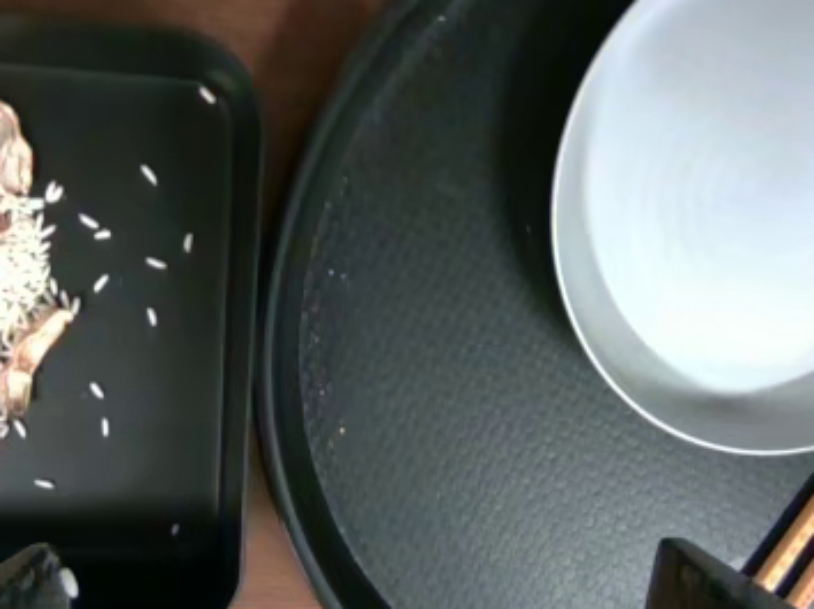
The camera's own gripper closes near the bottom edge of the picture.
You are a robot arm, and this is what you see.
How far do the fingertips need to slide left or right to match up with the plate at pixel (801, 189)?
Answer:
163 mm to the right
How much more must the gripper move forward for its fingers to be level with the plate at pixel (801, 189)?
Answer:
199 mm
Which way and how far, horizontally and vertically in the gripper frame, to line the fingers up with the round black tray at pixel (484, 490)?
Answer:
46 mm to the right and 113 mm down
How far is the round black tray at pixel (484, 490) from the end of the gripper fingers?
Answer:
199 mm
